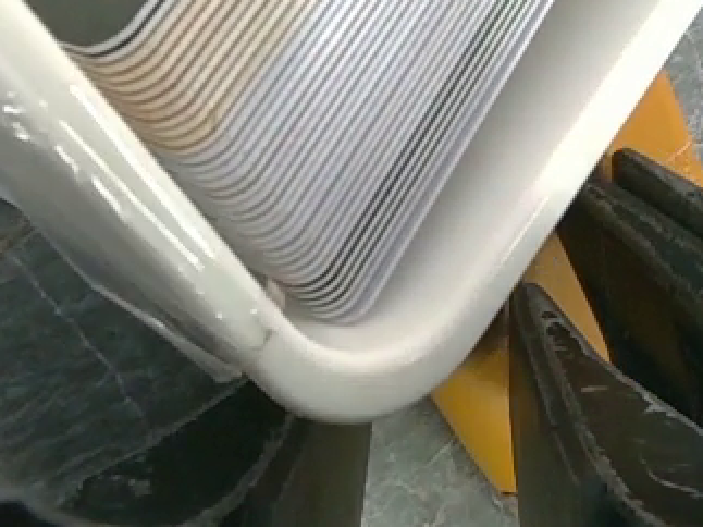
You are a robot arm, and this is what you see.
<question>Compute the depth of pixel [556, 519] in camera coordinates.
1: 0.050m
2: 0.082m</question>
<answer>2</answer>
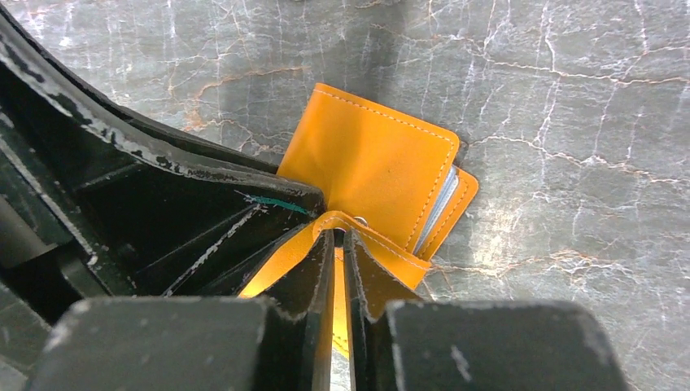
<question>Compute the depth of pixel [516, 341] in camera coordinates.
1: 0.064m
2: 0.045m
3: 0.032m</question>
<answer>3</answer>
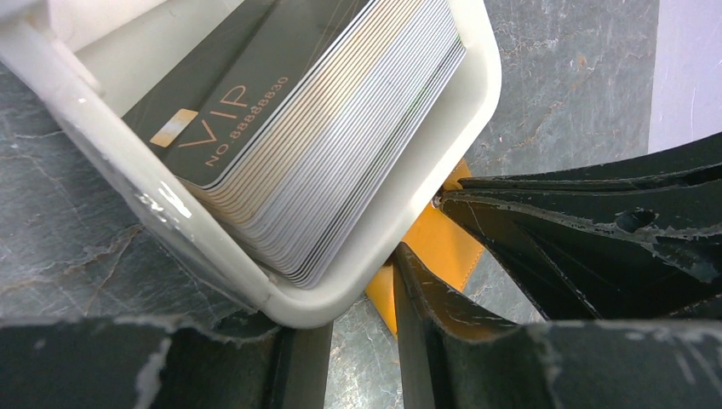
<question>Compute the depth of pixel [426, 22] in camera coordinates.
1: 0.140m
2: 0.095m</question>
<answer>2</answer>
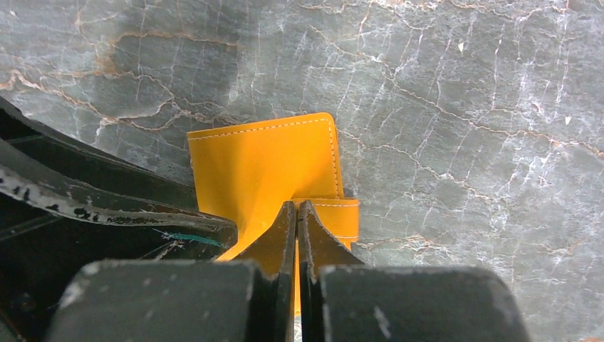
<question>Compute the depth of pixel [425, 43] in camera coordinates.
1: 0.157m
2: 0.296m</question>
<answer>1</answer>
